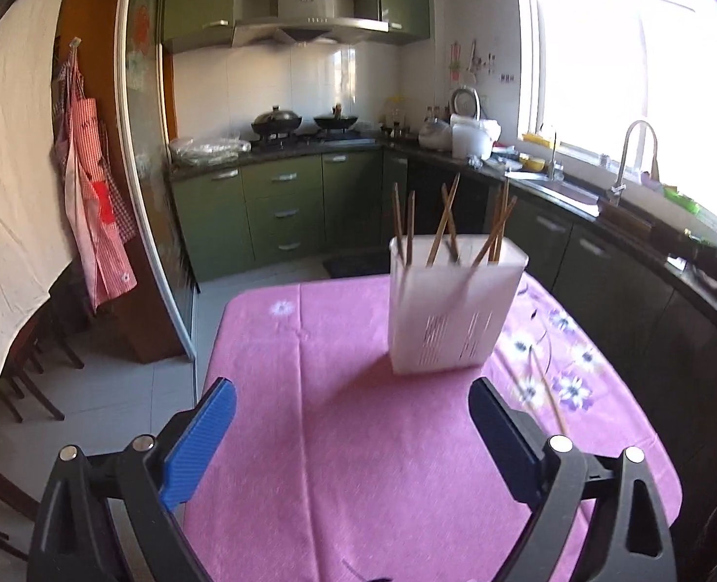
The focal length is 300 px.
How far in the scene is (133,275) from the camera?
944 mm

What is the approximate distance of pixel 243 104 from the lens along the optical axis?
1705mm

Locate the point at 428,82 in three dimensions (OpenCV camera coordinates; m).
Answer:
(0.519, -1.536, 1.786)

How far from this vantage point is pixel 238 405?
1.061 ft

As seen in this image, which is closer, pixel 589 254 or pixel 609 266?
pixel 609 266

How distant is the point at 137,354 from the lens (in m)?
1.209

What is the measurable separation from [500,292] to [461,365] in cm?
11.8

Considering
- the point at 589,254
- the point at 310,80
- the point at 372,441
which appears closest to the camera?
the point at 372,441

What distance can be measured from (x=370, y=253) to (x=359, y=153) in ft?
2.345

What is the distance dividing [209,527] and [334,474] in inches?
5.60

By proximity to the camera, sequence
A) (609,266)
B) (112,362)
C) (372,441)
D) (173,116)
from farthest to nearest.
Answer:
1. (173,116)
2. (112,362)
3. (609,266)
4. (372,441)

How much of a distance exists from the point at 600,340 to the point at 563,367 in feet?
2.064

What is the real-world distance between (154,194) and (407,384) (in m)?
1.390

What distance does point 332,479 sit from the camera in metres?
0.255

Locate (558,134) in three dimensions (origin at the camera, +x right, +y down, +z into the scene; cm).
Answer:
(113.9, -89.9, 126.1)

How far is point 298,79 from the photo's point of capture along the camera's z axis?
176.5cm

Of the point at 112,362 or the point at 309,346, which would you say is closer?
the point at 309,346

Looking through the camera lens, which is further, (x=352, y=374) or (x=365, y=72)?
(x=365, y=72)

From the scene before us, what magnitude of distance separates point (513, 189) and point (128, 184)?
1421 mm

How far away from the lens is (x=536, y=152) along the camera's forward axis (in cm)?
132.4

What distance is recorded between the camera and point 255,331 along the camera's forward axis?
43.6cm

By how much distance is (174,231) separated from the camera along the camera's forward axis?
1.425 m

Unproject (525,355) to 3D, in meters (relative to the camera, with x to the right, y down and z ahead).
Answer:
(0.246, 0.094, 0.387)
